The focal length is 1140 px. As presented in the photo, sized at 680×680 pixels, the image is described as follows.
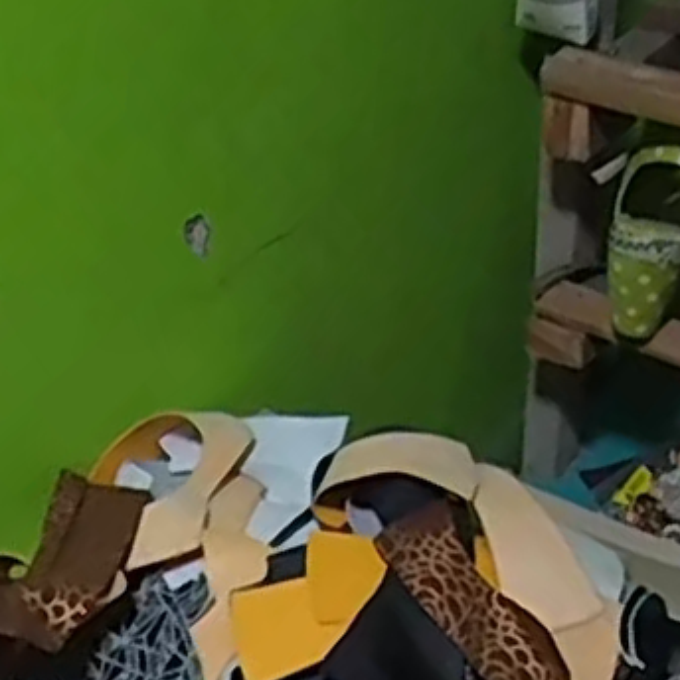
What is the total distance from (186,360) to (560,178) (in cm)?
38.4

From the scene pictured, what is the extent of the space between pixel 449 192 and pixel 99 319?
381 millimetres

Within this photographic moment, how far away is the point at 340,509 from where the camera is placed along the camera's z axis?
2.096ft

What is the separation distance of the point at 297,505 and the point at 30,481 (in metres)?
0.148

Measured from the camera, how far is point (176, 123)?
650 mm

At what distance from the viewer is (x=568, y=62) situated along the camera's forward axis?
2.640 ft

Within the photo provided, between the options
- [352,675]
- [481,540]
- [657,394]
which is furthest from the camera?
[657,394]

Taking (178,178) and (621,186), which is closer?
(178,178)

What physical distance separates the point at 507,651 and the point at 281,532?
5.49 inches

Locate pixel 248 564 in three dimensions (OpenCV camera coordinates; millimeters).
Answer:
(-48, 117, 603)

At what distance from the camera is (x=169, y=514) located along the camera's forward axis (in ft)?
2.123

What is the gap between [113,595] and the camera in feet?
1.931

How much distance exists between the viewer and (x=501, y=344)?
40.38 inches

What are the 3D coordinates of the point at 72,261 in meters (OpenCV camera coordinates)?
(-0.141, -0.042, 0.614)

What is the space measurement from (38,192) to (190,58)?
0.423 ft

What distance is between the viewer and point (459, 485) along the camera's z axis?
1.996 feet

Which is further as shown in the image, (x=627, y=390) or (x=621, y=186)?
(x=627, y=390)

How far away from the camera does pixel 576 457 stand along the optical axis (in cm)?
111.0

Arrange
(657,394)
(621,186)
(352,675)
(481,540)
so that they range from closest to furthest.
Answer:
(352,675), (481,540), (621,186), (657,394)

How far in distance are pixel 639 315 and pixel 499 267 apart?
0.604 feet

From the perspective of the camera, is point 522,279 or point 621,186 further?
point 522,279

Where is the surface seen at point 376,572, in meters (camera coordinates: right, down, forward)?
(0.019, 0.119, 0.588)

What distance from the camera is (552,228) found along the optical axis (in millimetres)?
972
